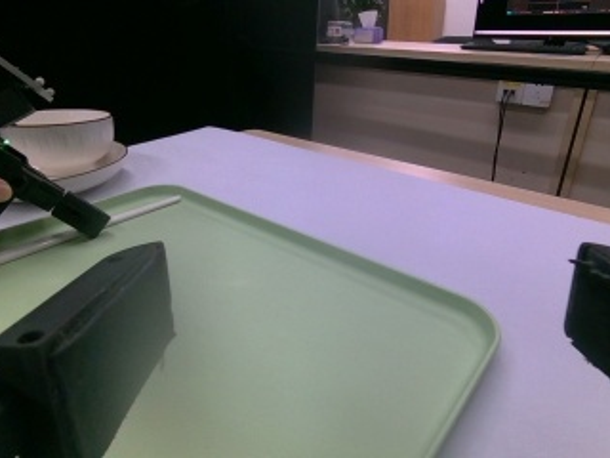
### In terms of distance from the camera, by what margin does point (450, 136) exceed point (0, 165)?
126.8 cm

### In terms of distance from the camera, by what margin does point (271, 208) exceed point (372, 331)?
17.6 cm

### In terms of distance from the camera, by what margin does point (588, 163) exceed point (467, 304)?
104.3 cm

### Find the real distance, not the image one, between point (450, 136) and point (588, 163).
48.2 cm

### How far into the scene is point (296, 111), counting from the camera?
157.3 cm

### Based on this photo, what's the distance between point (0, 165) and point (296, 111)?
133.0 cm

